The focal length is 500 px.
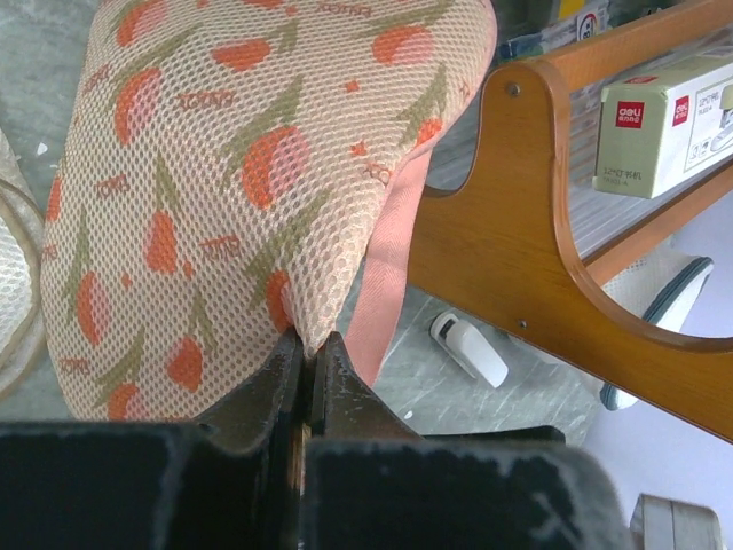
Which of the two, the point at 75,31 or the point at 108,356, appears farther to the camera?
the point at 75,31

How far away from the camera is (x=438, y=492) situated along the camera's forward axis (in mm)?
32

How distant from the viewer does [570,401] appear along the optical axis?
70.6 cm

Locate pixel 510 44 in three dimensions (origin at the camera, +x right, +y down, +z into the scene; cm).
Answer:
(10.9, -17.5, 38.2)

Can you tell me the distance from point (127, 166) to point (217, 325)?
6.1 cm

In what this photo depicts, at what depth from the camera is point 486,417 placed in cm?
58.6

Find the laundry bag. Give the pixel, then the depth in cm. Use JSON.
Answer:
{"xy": [233, 172], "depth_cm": 14.3}

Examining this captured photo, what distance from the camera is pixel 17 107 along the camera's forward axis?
234 millimetres

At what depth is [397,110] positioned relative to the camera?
0.154m

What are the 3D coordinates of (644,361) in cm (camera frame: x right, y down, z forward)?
(12.3, 3.9, 22.5)

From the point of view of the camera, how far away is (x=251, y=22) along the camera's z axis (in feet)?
0.558

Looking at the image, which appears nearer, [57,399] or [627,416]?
[57,399]

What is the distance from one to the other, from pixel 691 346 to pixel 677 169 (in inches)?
4.07

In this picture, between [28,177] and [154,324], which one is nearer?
[154,324]

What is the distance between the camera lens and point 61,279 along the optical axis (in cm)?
18.0

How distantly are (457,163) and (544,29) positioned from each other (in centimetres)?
12.1

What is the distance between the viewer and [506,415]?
24.12 inches

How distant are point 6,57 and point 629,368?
0.330m
